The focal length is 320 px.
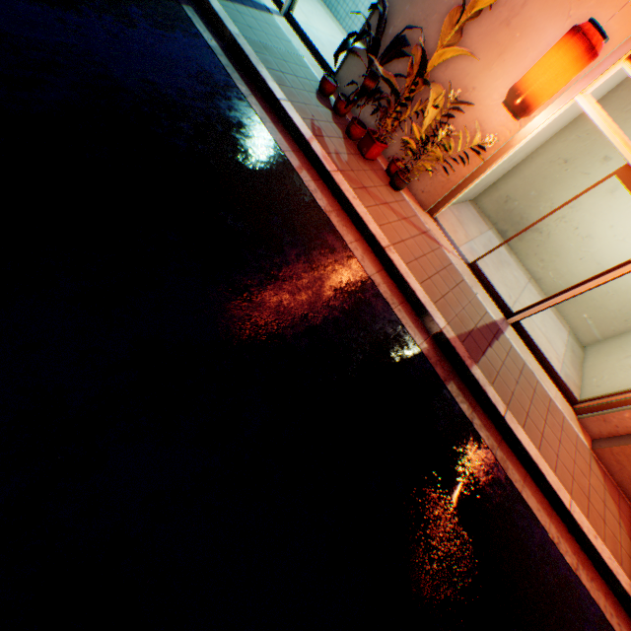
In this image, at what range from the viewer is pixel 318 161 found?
4629 mm

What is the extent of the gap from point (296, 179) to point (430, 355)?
3.03 meters

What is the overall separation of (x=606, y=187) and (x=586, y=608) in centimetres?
716

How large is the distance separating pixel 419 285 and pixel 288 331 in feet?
7.66

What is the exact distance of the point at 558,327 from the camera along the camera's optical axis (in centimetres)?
715

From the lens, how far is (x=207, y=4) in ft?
16.3

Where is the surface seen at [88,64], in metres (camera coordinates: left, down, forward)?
(2.34, -2.58, 3.25)

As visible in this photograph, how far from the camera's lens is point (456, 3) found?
458 centimetres

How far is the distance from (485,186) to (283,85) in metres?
5.17

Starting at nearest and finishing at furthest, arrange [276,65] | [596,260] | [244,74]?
[244,74] → [276,65] → [596,260]

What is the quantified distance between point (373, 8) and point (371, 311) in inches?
195

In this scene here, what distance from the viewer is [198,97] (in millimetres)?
4027

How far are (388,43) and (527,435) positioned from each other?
6.49m

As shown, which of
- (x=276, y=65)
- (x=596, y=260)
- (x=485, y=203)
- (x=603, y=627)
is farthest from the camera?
(x=485, y=203)

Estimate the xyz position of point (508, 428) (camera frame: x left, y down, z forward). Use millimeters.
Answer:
(-2542, 1489, 4160)

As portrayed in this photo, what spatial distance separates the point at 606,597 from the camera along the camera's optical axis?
3.94m

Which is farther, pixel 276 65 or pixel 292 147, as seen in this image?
pixel 276 65

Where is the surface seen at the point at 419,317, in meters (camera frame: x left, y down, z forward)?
(-1.46, 0.03, 4.44)

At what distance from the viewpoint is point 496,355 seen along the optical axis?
4.85m

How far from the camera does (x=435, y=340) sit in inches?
173

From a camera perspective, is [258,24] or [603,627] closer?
[603,627]

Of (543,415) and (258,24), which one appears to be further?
(258,24)

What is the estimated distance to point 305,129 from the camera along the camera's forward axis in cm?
476
